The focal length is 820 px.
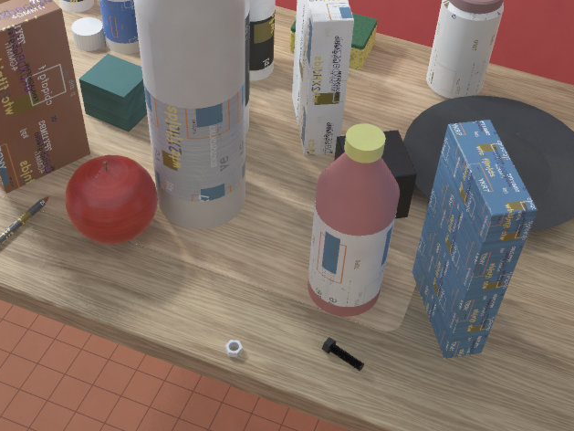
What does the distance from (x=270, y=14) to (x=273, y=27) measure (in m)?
0.024

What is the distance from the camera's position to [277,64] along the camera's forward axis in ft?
3.198

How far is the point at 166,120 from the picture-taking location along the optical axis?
703mm

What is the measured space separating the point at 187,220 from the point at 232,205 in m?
0.045

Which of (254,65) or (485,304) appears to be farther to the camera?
(254,65)

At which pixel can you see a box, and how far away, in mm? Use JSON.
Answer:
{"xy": [471, 236], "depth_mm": 614}

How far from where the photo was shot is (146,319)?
730 millimetres

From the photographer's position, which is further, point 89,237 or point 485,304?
point 89,237

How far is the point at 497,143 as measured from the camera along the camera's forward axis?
62.0 centimetres

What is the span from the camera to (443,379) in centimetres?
70.0

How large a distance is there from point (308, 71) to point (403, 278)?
0.219 metres

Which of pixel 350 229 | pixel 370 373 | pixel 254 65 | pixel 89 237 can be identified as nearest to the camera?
pixel 350 229

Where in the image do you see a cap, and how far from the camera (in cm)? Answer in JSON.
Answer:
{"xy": [88, 34], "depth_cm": 96.3}

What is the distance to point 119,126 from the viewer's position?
890 mm

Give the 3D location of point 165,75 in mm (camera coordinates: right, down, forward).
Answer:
(-98, -113, 664)

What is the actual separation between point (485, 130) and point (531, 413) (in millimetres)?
242

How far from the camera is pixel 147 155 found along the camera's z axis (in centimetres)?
86.5

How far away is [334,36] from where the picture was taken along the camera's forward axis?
0.760 metres

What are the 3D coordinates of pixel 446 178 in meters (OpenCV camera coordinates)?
(0.127, -0.029, 0.651)
